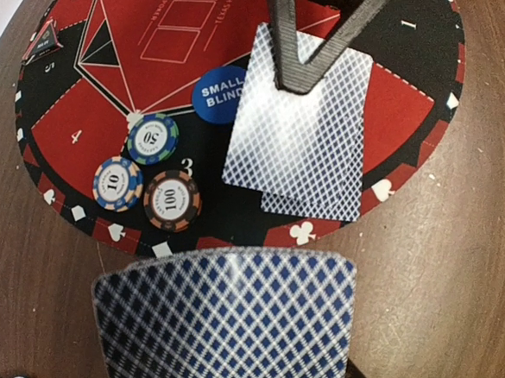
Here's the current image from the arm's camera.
[request] how do i move the hand so it points straight at the blue-lattice-backed playing card near [252, 321], left/right and up/down
[reply] right by 0.003 m / up by 0.034 m
[request] Compute the depth of the blue-lattice-backed playing card near [252, 321] in camera coordinates.
[reply] 0.064 m
